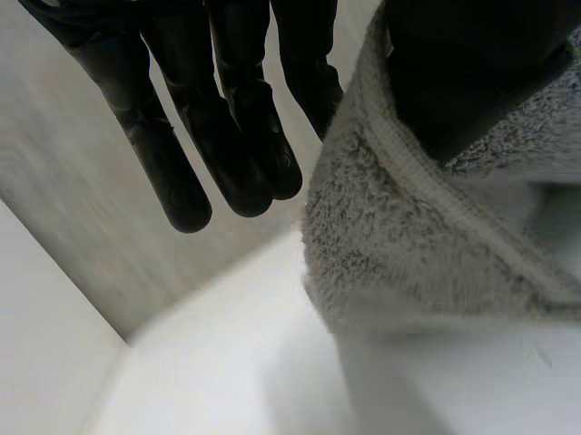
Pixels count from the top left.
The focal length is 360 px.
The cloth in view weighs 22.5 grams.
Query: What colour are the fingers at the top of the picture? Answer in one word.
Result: Black
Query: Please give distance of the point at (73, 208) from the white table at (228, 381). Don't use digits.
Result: Seventeen inches.
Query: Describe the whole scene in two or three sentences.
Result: Several shiny black fingers reach down from the top of the view, and a grey, fluffy cloth with a stitched-looking edge fills much of the right side. Below them is a smooth white surface, with a blurry grey-beige area behind it.
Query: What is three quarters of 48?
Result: 36
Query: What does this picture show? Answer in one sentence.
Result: Black robot-like fingers are seen close up beside a grey fluffy cloth above a white surface.
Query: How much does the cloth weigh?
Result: 22.5 grams
